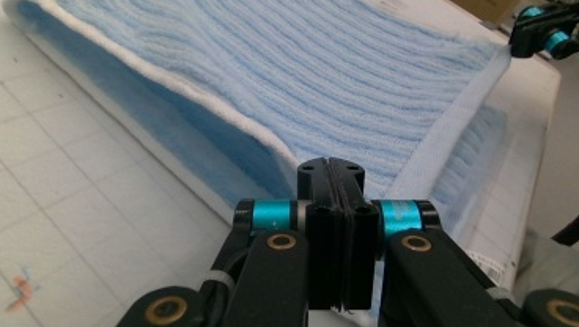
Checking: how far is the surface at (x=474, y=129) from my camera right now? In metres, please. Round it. approx. 0.27 metres
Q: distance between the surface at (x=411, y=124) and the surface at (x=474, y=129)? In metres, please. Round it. approx. 0.08 metres
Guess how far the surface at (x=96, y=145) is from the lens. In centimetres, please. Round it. approx. 15 centimetres
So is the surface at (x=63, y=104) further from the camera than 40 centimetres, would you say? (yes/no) no
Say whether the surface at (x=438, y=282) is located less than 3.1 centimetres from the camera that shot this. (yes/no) no
